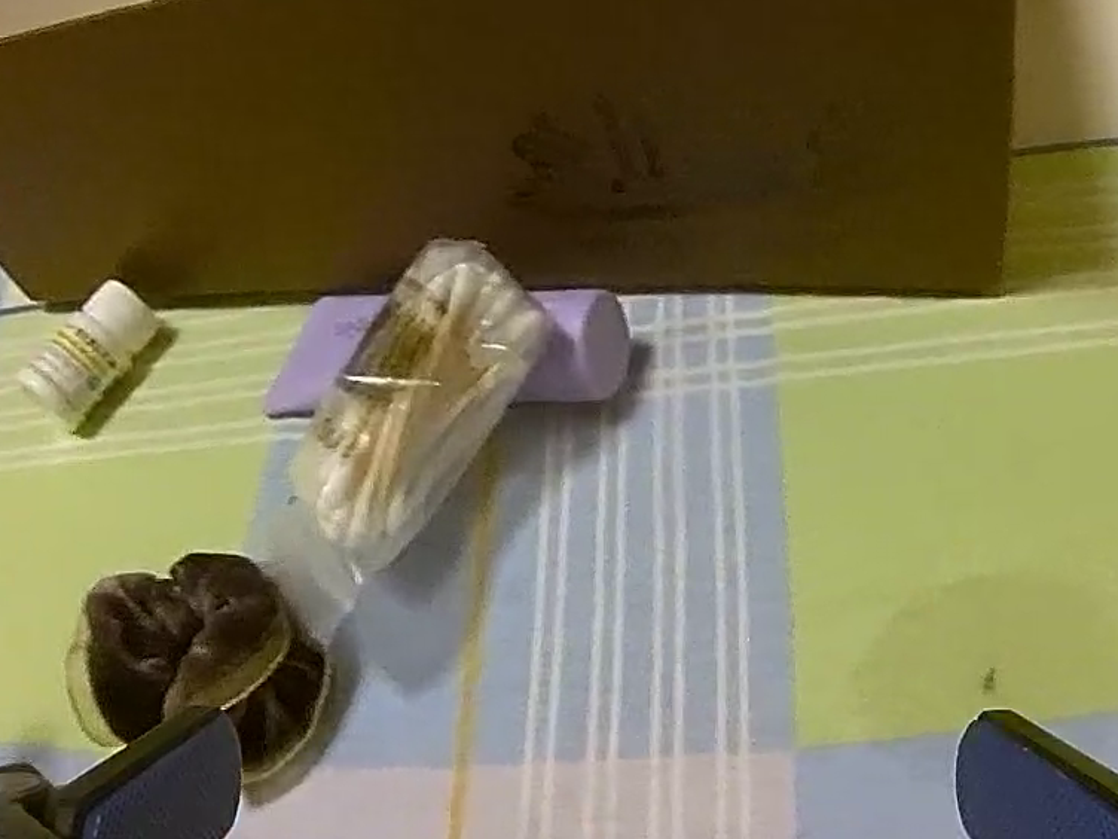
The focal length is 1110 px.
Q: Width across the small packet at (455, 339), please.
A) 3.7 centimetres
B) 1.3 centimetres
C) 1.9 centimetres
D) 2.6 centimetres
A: A
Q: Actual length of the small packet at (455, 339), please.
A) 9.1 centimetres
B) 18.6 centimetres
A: A
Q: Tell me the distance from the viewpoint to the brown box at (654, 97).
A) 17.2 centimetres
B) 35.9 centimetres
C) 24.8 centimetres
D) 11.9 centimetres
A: C
